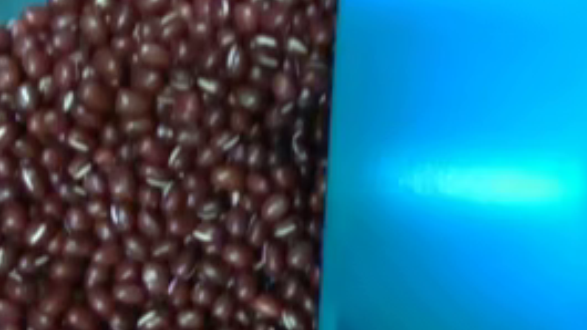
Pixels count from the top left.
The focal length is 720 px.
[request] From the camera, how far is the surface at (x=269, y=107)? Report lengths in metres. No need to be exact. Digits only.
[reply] 0.17
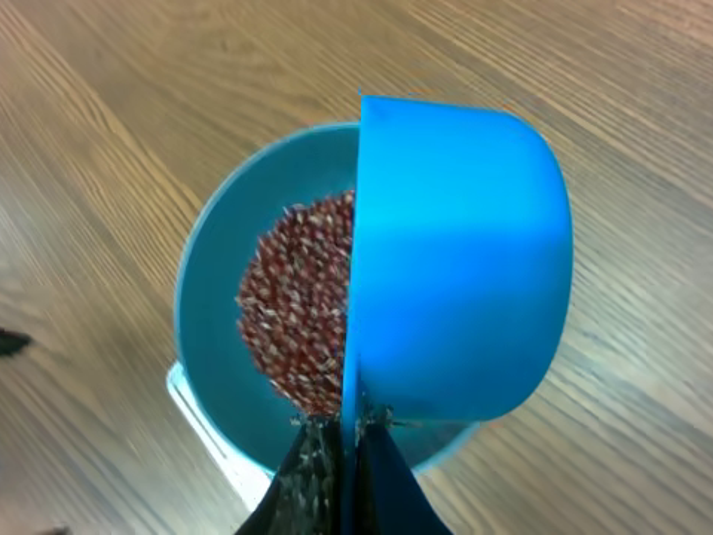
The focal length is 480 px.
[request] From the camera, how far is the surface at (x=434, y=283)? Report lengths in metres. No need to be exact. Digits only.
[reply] 0.10
